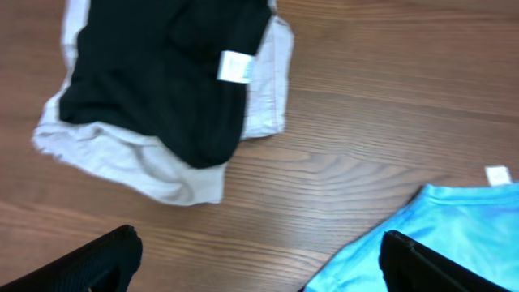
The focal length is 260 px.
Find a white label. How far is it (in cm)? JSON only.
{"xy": [237, 62], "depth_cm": 24.1}
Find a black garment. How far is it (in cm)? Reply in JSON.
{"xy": [147, 88], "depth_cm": 25.6}
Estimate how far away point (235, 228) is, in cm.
32.9
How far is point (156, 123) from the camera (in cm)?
23.9
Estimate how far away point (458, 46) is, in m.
0.38
